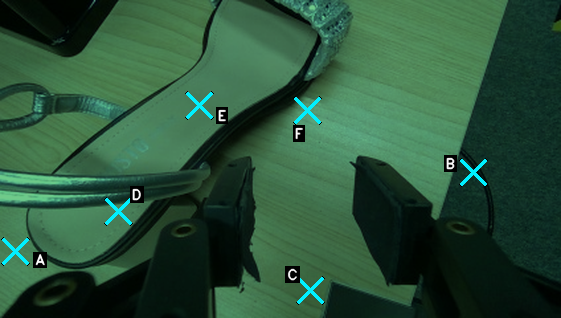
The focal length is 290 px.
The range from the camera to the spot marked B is 30.1 inches.
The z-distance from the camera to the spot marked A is 6.9 inches.
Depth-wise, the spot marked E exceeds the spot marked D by 1.1 inches.
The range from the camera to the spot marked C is 6.1 inches.
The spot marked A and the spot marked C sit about 7.1 inches from each other.
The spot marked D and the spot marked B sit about 34.2 inches from each other.
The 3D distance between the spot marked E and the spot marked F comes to 2.7 inches.
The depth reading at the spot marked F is 7.3 inches.
